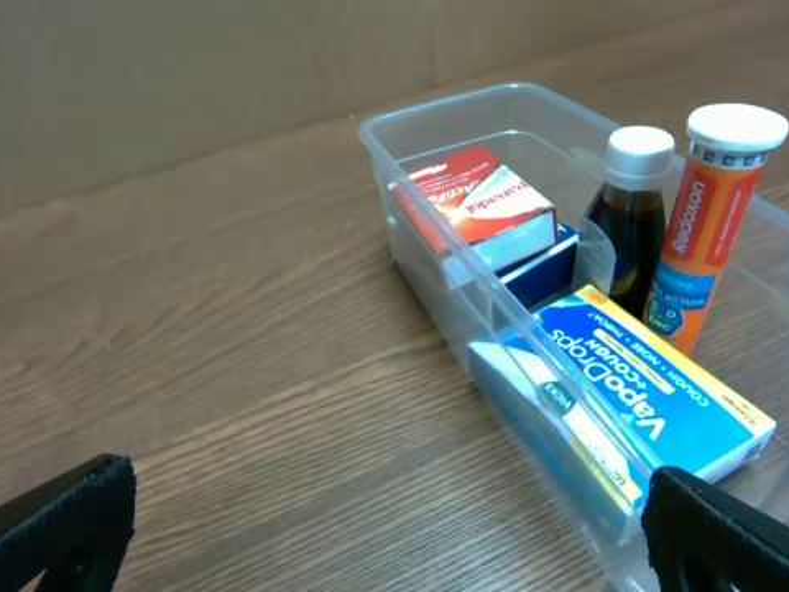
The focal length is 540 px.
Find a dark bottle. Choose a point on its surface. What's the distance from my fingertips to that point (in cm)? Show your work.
Where the fingertips would meet: pixel (383, 486), depth ≈ 9.5 cm
Dark bottle: pixel (622, 231), depth ≈ 27.0 cm
Forward = object depth − fingertip depth = 27.0 − 9.5 = 17.5 cm
Right of the fingertips ≈ 11.9 cm
Down from the fingertips ≈ -6.7 cm
Distance = √(forward² + right² + down²) = √(17.5² + 11.9² + (-6.7)²) = 22.2 cm
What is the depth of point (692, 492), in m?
0.08
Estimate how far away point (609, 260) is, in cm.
28.1
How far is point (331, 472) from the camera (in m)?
0.27
